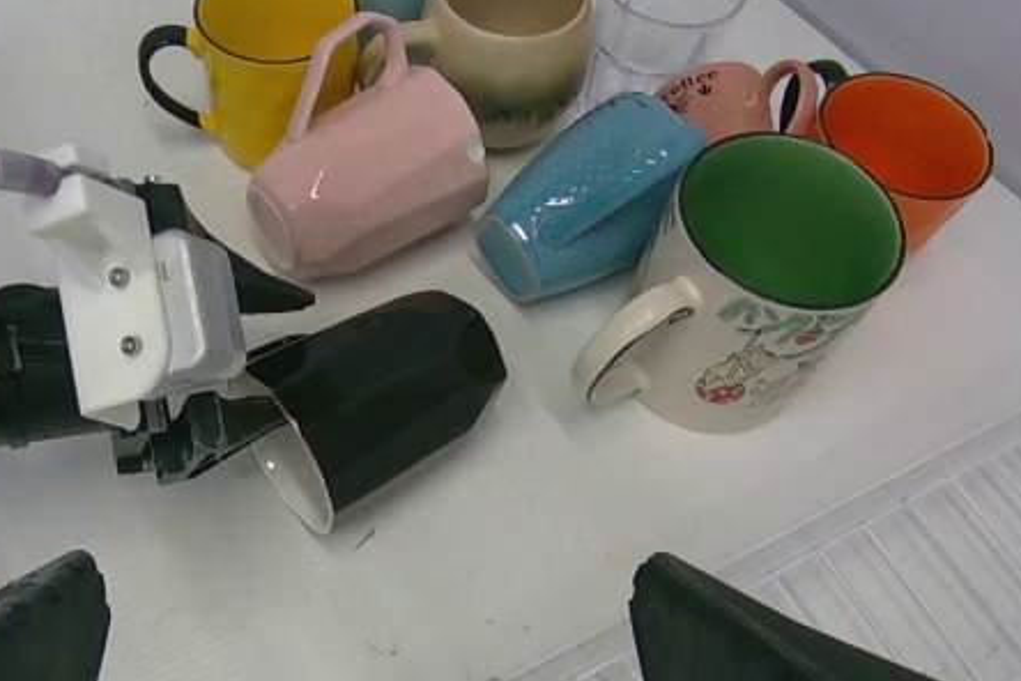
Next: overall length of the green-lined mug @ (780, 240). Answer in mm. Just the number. 144
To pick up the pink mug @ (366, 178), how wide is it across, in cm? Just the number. 11.9
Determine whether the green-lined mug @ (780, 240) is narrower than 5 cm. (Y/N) N
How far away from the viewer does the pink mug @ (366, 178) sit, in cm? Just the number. 44.2
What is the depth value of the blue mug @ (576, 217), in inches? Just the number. 17.4
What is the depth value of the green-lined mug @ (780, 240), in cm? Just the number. 44.0
